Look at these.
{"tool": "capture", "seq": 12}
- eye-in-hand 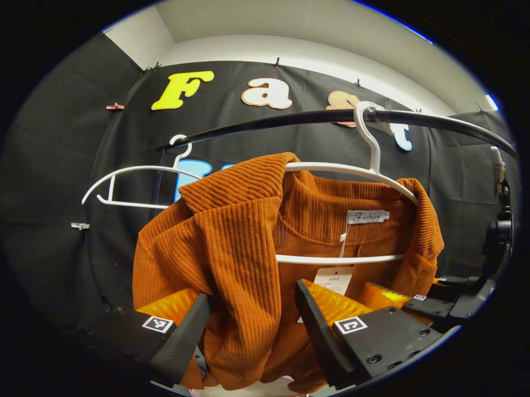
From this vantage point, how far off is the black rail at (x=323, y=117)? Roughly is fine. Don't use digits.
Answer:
Seven inches
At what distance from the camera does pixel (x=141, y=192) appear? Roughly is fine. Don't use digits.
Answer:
Twenty-six inches
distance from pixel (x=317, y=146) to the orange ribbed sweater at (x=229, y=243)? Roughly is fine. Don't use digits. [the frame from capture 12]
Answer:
Twenty-eight inches
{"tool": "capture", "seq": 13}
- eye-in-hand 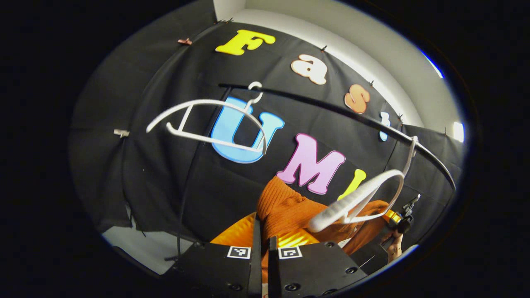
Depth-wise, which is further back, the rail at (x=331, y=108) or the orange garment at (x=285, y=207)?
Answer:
The rail
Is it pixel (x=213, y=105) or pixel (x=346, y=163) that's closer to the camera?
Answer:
Pixel (x=213, y=105)
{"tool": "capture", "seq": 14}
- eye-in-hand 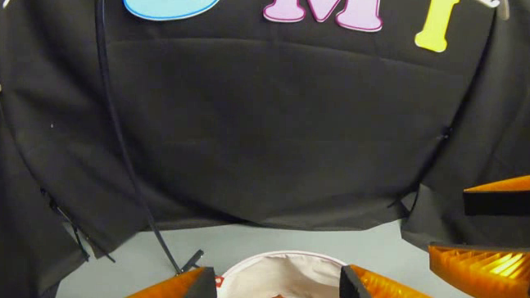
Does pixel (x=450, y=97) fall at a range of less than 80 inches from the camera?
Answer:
Yes
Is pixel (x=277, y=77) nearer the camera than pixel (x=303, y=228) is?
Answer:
Yes
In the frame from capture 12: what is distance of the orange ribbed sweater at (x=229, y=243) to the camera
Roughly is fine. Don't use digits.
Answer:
Four inches
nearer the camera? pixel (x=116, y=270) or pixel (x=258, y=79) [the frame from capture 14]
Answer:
Pixel (x=258, y=79)
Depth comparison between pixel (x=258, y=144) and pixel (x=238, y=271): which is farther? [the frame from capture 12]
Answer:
Pixel (x=258, y=144)
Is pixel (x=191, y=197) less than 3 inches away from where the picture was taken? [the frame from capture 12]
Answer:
No
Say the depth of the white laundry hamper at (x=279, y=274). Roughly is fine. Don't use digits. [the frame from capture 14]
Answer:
Twenty-nine inches
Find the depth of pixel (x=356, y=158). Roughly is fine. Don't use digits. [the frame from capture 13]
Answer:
Twenty-seven inches
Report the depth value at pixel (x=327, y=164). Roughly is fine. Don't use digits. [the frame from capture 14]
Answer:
Thirty-nine inches
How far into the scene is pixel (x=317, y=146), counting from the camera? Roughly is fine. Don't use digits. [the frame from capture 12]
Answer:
Twenty-eight inches
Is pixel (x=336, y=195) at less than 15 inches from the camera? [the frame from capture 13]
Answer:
No
